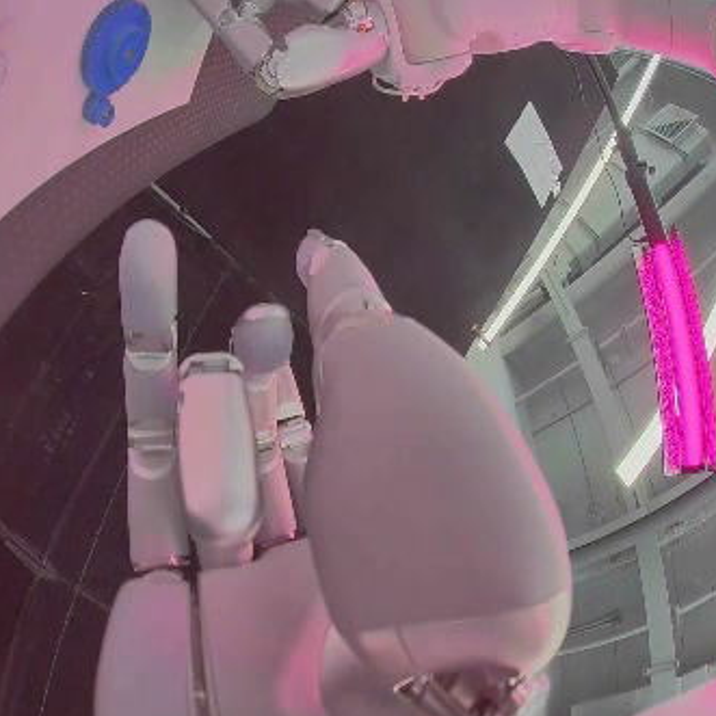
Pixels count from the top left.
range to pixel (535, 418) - 261.8 centimeters
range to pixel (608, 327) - 220.7 centimeters
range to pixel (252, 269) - 91.5 centimeters
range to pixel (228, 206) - 80.2 centimeters
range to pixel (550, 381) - 256.4 centimeters
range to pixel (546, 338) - 274.2 centimeters
